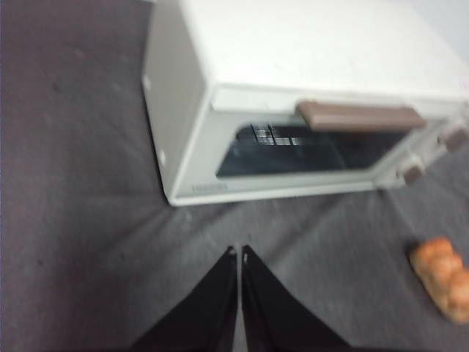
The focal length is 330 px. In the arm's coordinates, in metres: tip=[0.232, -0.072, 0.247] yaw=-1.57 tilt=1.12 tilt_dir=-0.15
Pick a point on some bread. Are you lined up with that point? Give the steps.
Bread: pixel (441, 277)
Spot straight below the gripper: below the image
Gap right in the image ~ 0.321 m
Gap up in the image ~ 0.114 m
Image right, in the arm's axes = (cos(yaw), sin(yaw)) = (cos(-1.57), sin(-1.57)) = (0.001, -1.000)
Image up, in the arm's axes = (-sin(yaw), cos(yaw)) = (1.000, 0.001)
Move = gap right * image right + gap up * image up = 0.321 * (0.001, -1.000) + 0.114 * (1.000, 0.001) = (0.114, -0.321) m
New position = tip + move = (0.232, -0.072) + (0.114, -0.321) = (0.346, -0.393) m
Distance to move = sqrt(0.114**2 + (-0.321)**2) = 0.341 m
Lined up (within 0.02 m)? 0.341 >= 0.02, so no
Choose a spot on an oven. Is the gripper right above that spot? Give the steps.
Oven: pixel (308, 59)
Spot straight below the gripper: below the image
Gap right in the image ~ 0.067 m
Gap up in the image ~ 0.198 m
Image right, in the arm's axes = (cos(yaw), sin(yaw)) = (cos(-1.57), sin(-1.57)) = (0.001, -1.000)
Image up, in the arm's axes = (-sin(yaw), cos(yaw)) = (1.000, 0.001)
Move = gap right * image right + gap up * image up = 0.067 * (0.001, -1.000) + 0.198 * (1.000, 0.001) = (0.198, -0.067) m
New position = tip + move = (0.232, -0.072) + (0.198, -0.067) = (0.430, -0.139) m
Distance to move = sqrt(0.198**2 + (-0.067)**2) = 0.209 m
Lined up (within 0.02 m)? 0.209 >= 0.02, so no
